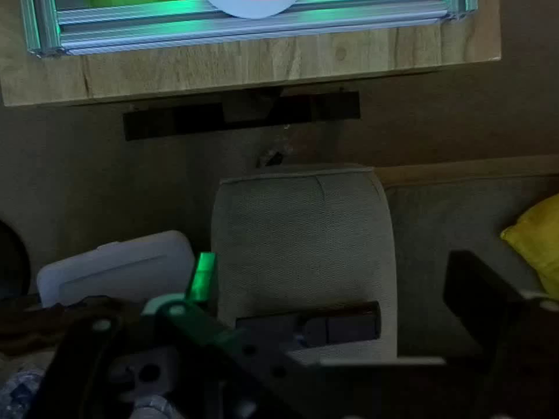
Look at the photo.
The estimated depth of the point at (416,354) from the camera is 903 mm.
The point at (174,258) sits 1070 mm from the camera.
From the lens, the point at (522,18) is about 1216 mm away.
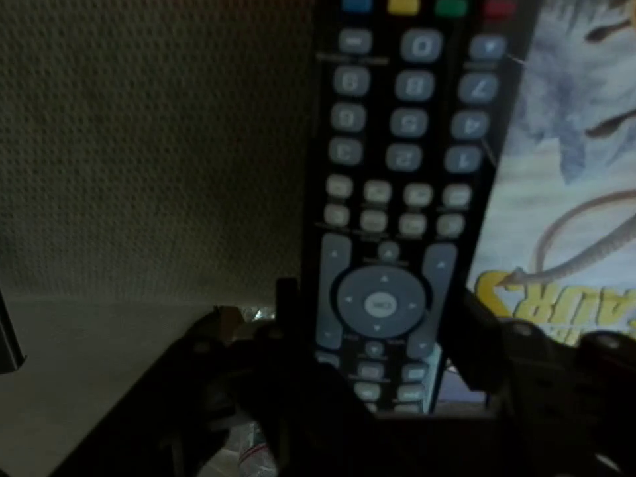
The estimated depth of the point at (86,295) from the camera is 210 mm.
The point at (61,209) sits 169 mm from the camera.
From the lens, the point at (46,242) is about 179 mm away.
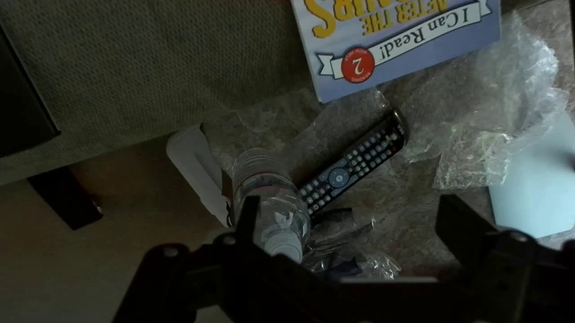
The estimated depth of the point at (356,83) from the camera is 245 mm.
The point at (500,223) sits 499 mm from the camera.
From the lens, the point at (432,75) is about 404 mm away.
